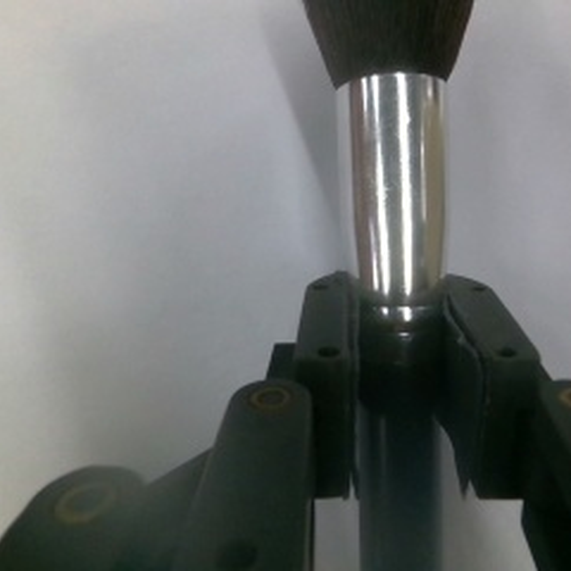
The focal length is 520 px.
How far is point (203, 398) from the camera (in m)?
0.12
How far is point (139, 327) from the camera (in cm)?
12.4
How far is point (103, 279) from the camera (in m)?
0.12
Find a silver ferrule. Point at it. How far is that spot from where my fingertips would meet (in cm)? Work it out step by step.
Where the fingertips would meet: at (389, 314), depth: about 11.2 cm
Silver ferrule: at (388, 101), depth: about 7.9 cm
Ahead = object depth - fingertip depth = 7.9 - 11.2 = -3.3 cm
Right of the fingertips: about -0.3 cm
Down from the fingertips: about -3.5 cm
Total distance = sqrt(ahead^2 + right^2 + down^2) = sqrt((-3.3)^2 + (-0.3)^2 + (-3.5)^2) = 4.8 cm
